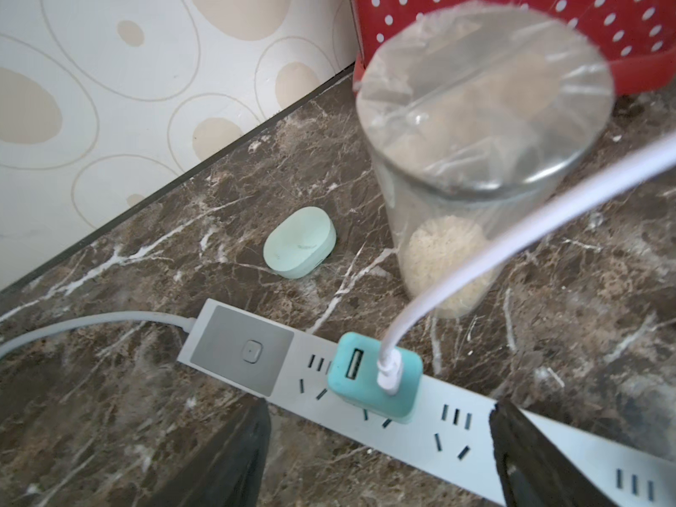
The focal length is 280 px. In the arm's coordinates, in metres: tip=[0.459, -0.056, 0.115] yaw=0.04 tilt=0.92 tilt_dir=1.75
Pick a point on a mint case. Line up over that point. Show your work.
Mint case: pixel (300, 241)
Where the gripper would land: (390, 409)
Error right in the image ≈ -0.075 m
Error up in the image ≈ 0.107 m
Image right, in the arm's axes = (cos(yaw), sin(yaw)) = (cos(0.04), sin(0.04)) = (0.999, 0.040)
Image up, in the arm's axes = (-sin(yaw), cos(yaw)) = (-0.040, 0.999)
Move = error right × image right + error up × image up = -0.075 × (0.999, 0.040) + 0.107 × (-0.040, 0.999) = (-0.079, 0.104) m
Target = tip + move = (0.459, -0.056) + (-0.079, 0.104) = (0.380, 0.048) m
Distance to move = √((-0.079)² + 0.104²) = 0.131 m
Already lined up (within 0.02 m)? 0.131 ≥ 0.02, so no
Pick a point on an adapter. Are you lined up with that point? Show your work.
Adapter: pixel (369, 377)
Where the gripper would land: (390, 409)
Error right in the image ≈ -0.009 m
Error up in the image ≈ 0.012 m
Image right, in the arm's axes = (cos(yaw), sin(yaw)) = (cos(0.04), sin(0.04)) = (0.999, 0.040)
Image up, in the arm's axes = (-sin(yaw), cos(yaw)) = (-0.040, 0.999)
Move = error right × image right + error up × image up = -0.009 × (0.999, 0.040) + 0.012 × (-0.040, 0.999) = (-0.009, 0.012) m
Target = tip + move = (0.459, -0.056) + (-0.009, 0.012) = (0.450, -0.044) m
Distance to move = √((-0.009)² + 0.012²) = 0.015 m
Lined up (within 0.02 m)? 0.015 < 0.02, so yes
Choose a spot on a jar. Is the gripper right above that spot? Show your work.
Jar: pixel (459, 176)
Where the gripper would land: (390, 409)
Error right in the image ≈ 0.029 m
Error up in the image ≈ 0.051 m
Image right, in the arm's axes = (cos(yaw), sin(yaw)) = (cos(0.04), sin(0.04)) = (0.999, 0.040)
Image up, in the arm's axes = (-sin(yaw), cos(yaw)) = (-0.040, 0.999)
Move = error right × image right + error up × image up = 0.029 × (0.999, 0.040) + 0.051 × (-0.040, 0.999) = (0.027, 0.052) m
Target = tip + move = (0.459, -0.056) + (0.027, 0.052) = (0.486, -0.004) m
Distance to move = √(0.027² + 0.052²) = 0.059 m
Lined up (within 0.02 m)? 0.059 ≥ 0.02, so no
